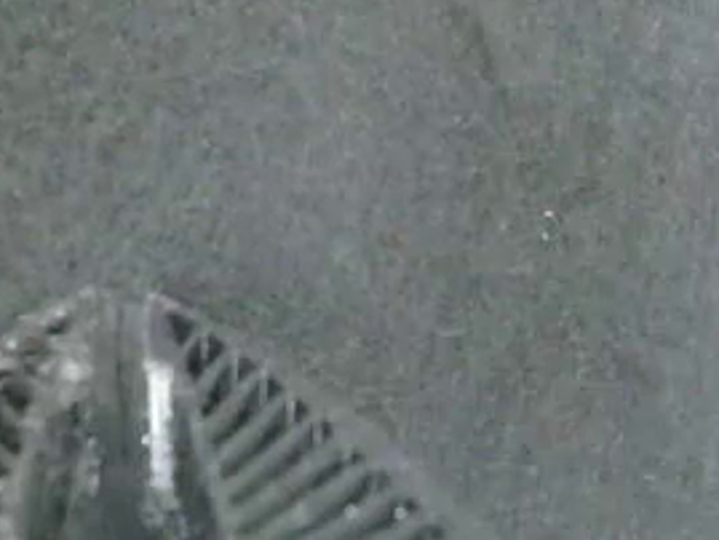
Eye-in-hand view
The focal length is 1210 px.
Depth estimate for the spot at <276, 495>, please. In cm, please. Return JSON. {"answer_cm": 10.3}
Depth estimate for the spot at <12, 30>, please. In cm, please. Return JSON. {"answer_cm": 14.3}
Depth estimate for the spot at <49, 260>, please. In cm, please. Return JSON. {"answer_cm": 14.4}
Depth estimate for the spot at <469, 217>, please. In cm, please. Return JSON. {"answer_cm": 16.9}
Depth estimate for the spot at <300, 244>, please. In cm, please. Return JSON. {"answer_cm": 15.8}
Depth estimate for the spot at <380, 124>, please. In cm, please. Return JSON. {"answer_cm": 16.4}
